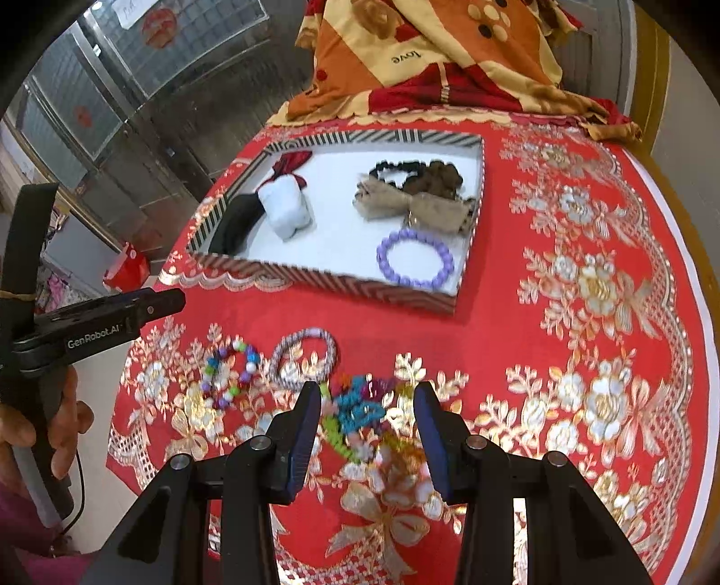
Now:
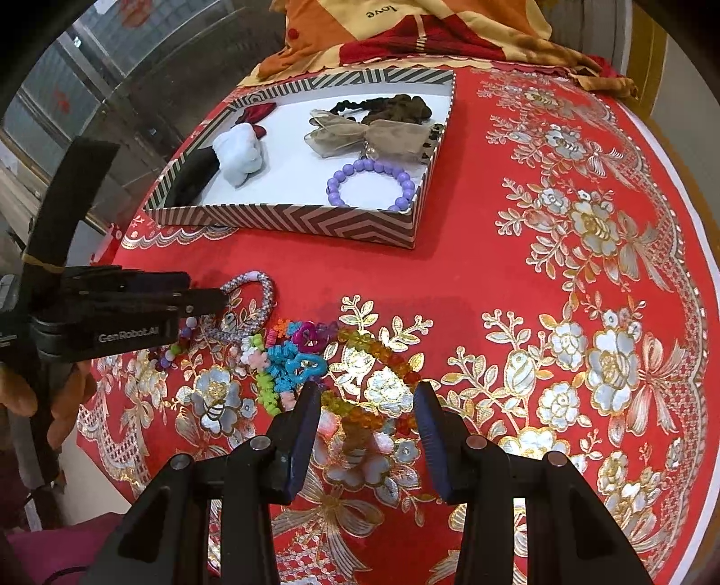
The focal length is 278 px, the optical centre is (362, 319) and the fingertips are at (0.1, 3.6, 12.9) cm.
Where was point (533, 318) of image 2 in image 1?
[544, 371]
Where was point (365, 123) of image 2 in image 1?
[407, 192]
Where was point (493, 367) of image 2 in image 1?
[513, 410]
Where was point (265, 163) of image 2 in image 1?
[312, 218]
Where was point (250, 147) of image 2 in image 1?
[299, 205]
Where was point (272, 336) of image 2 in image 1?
[337, 387]
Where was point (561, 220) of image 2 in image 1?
[570, 286]
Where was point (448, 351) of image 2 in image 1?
[480, 398]
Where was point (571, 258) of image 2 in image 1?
[576, 319]
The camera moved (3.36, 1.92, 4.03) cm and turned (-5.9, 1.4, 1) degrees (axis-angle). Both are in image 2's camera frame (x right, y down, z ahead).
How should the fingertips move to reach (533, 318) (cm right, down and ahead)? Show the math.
Same point in image 1: (544, 371)
Lens distortion: too large to triangulate
Depth by eye ~ 14.1 cm
Right of the camera ~ 10.1 cm
Down from the camera ~ 0.0 cm
From the fingertips = (right, down, depth) - fingertips = (10.1, 0.0, 14.1) - (0.1, 3.6, 12.9) = (10.0, -3.6, 1.2) cm
Would the fingertips close on that exact spot? no
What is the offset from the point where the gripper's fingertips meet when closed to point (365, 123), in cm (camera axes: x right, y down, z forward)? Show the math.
Same point in image 1: (407, 192)
Lens distortion: too large to triangulate
Depth by eye ~ 20.5 cm
Right of the camera ~ 0.2 cm
Down from the camera ~ -17.7 cm
From the fingertips = (right, down, depth) - fingertips = (0.2, -17.7, 20.5) - (0.1, 3.6, 12.9) = (0.1, -21.3, 7.6) cm
Would the fingertips close on that exact spot? no
